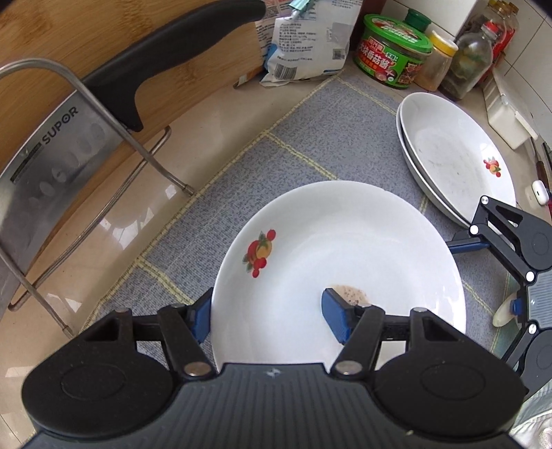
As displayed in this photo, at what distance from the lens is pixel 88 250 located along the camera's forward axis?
15.9 centimetres

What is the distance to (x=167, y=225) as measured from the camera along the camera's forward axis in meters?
0.176

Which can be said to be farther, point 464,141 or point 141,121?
point 464,141

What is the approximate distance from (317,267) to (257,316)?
1.94 inches

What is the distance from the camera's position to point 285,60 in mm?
221

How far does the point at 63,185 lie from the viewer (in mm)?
99

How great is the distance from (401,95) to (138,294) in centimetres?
38.0

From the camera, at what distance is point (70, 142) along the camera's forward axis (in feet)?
0.294

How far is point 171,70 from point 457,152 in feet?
1.019

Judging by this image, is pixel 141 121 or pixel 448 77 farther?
pixel 448 77

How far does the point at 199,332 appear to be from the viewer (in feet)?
0.341

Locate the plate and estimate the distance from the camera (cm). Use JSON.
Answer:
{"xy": [345, 249], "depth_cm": 16.6}

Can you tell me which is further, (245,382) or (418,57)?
(418,57)

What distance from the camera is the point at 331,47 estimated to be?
22.5 cm

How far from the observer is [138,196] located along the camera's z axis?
0.181m

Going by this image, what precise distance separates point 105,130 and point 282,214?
11.2cm

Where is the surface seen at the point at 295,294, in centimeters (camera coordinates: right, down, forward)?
(1.4, 3.9, 15.5)

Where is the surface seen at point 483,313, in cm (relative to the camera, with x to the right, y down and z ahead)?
(21.3, 8.4, 18.5)
